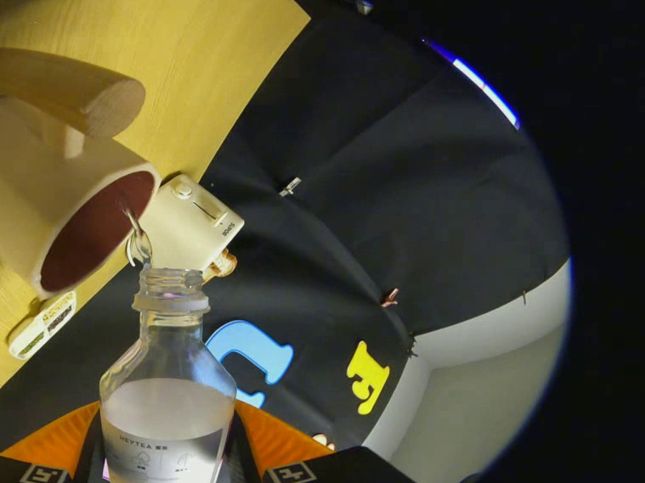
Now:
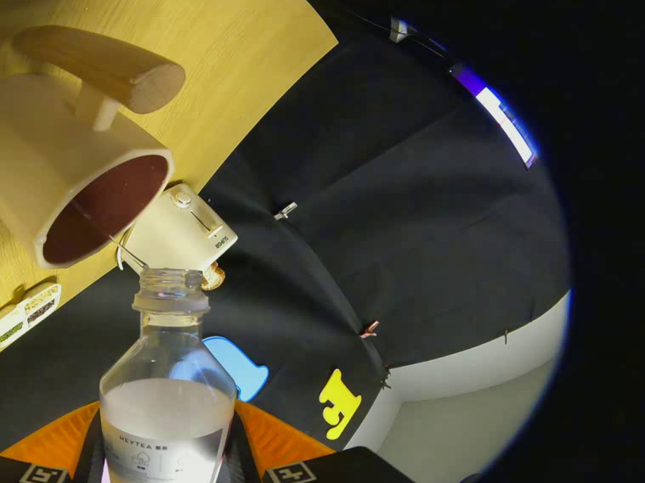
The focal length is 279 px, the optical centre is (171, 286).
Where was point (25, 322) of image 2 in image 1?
[46, 331]
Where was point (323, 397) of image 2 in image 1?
[351, 372]
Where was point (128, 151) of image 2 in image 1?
[104, 177]
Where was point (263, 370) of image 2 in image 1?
[288, 349]
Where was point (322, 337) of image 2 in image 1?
[343, 310]
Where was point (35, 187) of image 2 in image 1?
[20, 226]
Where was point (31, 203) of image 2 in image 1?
[20, 243]
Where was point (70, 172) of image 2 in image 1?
[49, 211]
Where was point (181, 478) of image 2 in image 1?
moved
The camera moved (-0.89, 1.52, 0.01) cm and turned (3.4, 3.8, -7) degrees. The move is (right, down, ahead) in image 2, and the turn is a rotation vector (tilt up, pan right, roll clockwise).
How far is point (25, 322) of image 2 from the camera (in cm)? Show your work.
Match in image 1: (46, 331)
Lens distortion: too large to triangulate
Depth ≈ 41.6 cm
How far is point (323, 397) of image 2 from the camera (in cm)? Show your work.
Match in image 1: (351, 372)
Lens distortion: too large to triangulate
Depth ≈ 96.8 cm
